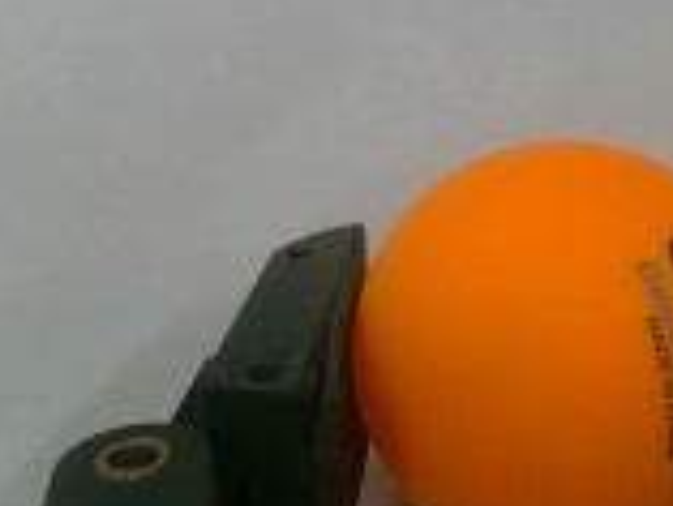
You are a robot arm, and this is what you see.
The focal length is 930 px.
- Out of pixel (36, 229) and the orange ball at pixel (567, 379), which is closer in?
- the orange ball at pixel (567, 379)
- What is the distance between pixel (362, 66) and the orange ball at pixel (567, 379), measured point to point? Report lengths in millimetres. A rough figure will do.
- 85 mm
- How far off is pixel (615, 418) from whoever took this picture? Report lengths in millimetres. A rough figure will do.
- 68 mm
- I need the depth offset of pixel (156, 298) relative to pixel (585, 392), please. Report lengths in millimetres. A rough figure will do.
- 57 mm
- For the log: distance between pixel (147, 105) and pixel (585, 392)? Report lengths in millimetres. A rough figure will do.
- 92 mm
- which one closer to camera, pixel (362, 66) or pixel (627, 285)?
- pixel (627, 285)
- How far away from the viewer does pixel (147, 105) sit? Report lengths in millimetres. A rough figure will do.
- 141 mm
